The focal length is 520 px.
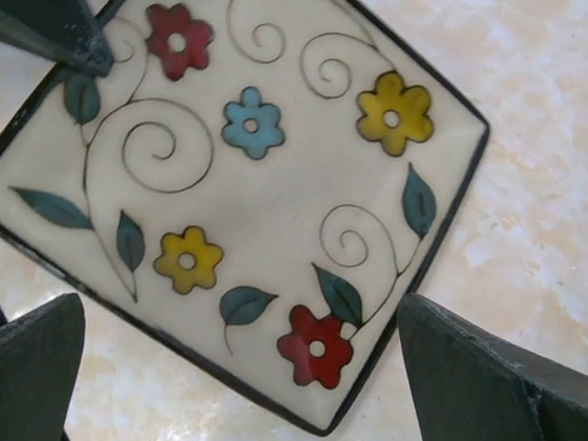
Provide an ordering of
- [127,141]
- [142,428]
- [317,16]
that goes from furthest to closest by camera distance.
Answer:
[317,16], [142,428], [127,141]

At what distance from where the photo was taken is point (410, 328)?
0.14 meters

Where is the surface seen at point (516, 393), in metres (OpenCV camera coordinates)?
(0.036, 0.028, 0.087)

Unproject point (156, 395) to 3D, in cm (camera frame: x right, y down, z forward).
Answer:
(-7.6, 9.6, 27.9)

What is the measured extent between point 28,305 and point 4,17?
0.17 metres

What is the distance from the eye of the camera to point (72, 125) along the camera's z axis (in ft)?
0.78

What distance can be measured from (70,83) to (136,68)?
0.03 metres

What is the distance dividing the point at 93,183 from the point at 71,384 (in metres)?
0.13

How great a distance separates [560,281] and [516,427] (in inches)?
9.33

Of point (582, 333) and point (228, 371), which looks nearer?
point (228, 371)

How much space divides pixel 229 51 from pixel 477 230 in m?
0.17

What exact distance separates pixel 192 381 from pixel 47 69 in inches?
9.35

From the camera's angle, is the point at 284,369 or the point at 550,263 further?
the point at 550,263

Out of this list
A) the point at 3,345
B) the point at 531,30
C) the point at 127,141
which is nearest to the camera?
the point at 3,345

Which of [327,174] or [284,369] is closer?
[284,369]

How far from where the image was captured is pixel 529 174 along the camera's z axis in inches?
12.56

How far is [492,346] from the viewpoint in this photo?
10.7cm

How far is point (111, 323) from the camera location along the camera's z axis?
0.29m

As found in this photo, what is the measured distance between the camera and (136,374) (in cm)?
28.3

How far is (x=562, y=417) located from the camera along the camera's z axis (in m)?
0.07

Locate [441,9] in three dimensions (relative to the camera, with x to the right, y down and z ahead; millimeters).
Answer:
(99, -142, 361)

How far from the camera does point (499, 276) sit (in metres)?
0.30

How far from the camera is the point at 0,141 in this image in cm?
22.3
